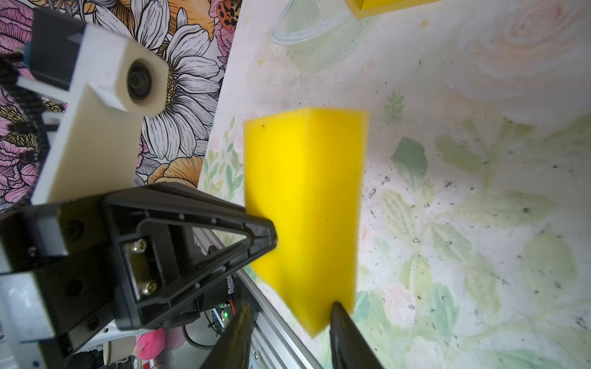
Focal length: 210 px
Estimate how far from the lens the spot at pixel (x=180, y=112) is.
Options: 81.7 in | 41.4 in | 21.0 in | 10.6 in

21.0 in

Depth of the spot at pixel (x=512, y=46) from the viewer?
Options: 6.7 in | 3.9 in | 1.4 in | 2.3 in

6.7 in

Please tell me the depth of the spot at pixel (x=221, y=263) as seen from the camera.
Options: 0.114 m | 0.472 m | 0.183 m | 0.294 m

0.114 m

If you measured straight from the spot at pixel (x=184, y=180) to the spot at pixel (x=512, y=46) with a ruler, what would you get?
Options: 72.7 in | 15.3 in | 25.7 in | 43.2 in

25.7 in

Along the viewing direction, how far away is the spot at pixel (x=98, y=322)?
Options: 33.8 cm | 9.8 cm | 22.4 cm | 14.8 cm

9.8 cm

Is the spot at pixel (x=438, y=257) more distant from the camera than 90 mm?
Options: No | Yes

Yes

